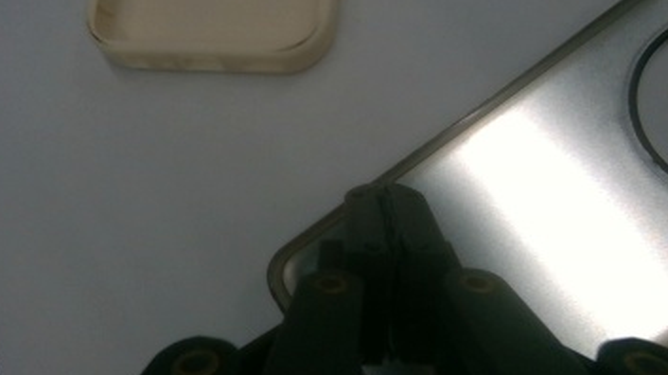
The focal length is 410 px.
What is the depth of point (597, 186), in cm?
10.9
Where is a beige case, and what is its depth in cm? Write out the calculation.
Position in the image: (214, 16)
Opposite edges: (89, 17), (334, 17)
Size in the image = 334 - 89 = 245 px
True size ~ 8.1 cm
Depth = focal length * true size / size in the image = 410 * 8.1 / 245 = 13.6 cm
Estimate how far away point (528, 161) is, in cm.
11.3
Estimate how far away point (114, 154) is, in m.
0.133
